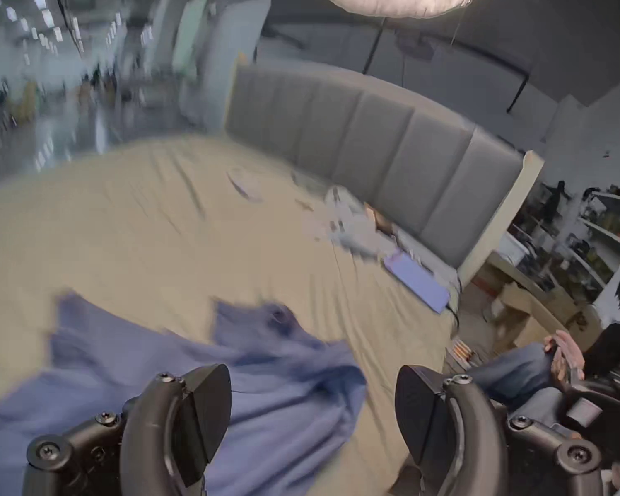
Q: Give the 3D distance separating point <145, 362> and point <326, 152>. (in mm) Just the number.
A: 712
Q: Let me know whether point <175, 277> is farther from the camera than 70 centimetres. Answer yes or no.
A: no
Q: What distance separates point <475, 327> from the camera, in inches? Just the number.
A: 49.3
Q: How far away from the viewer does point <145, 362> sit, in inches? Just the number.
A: 7.7
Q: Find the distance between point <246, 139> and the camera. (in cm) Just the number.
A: 91.9
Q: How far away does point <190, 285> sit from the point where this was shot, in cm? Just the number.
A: 30.0
